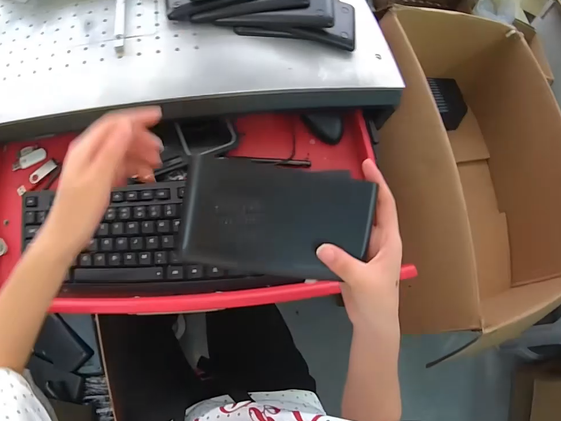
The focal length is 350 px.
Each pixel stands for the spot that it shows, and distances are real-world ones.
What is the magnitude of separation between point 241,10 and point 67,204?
0.330 m

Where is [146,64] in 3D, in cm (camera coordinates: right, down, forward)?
(-15.8, -18.1, 38.3)

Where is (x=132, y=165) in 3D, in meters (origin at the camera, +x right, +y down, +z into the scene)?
(-0.130, -0.040, 0.290)

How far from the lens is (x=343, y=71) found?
1.416ft

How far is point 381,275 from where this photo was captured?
0.288 m

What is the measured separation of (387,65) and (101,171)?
0.399 meters

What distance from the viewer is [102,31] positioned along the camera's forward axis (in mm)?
387

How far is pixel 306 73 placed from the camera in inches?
16.52

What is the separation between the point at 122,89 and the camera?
0.365 meters

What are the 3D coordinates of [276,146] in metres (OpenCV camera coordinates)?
(-0.004, -0.085, 0.474)

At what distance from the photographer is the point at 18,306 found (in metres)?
0.242

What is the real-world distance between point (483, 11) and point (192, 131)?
3.883ft

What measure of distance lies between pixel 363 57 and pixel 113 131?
0.357m

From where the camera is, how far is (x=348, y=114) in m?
0.489

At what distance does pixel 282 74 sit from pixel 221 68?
76mm

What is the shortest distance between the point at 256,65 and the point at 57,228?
303 mm

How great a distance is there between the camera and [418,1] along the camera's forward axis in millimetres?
1062

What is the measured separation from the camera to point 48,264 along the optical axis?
0.240m
